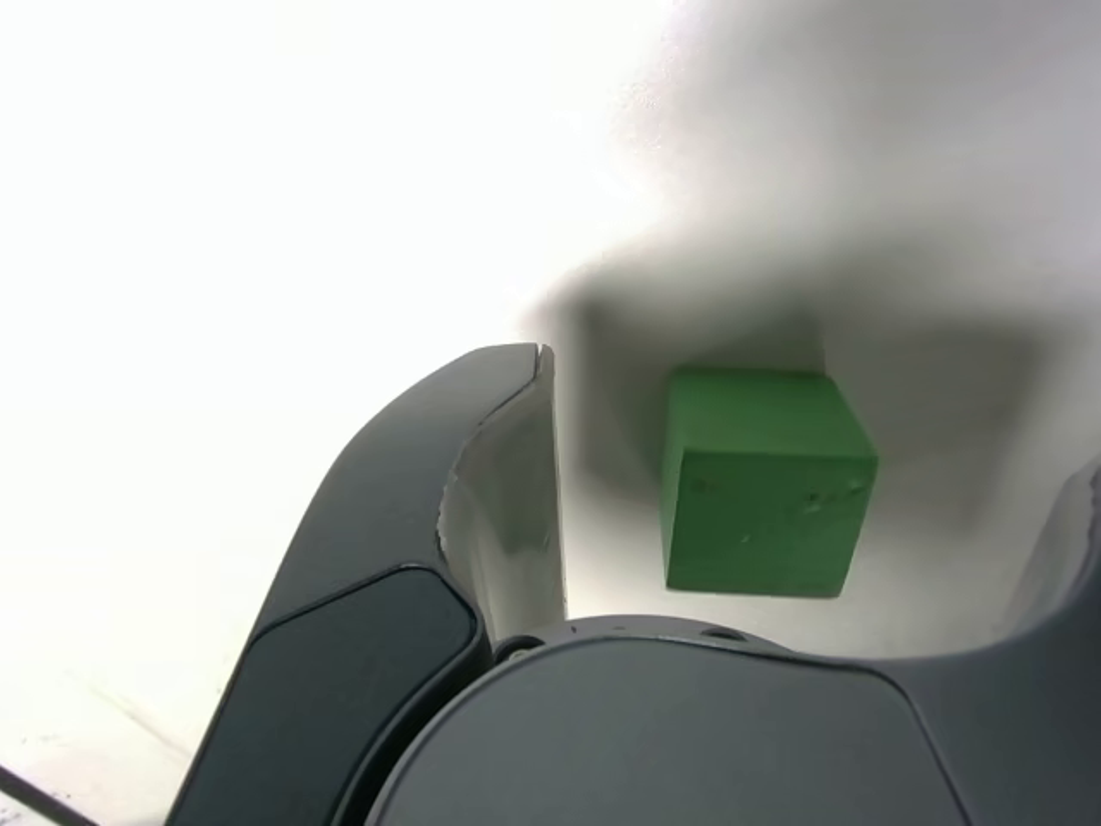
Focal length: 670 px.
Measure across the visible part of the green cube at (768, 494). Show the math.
Real size ≈ 5.5 cm
Edges: (764, 594), (775, 370)
Apparent size = √((775 − 764)² + (594 − 370)²) = 224 px
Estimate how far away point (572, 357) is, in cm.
17.6
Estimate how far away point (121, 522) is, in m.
0.222
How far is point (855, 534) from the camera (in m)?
0.146
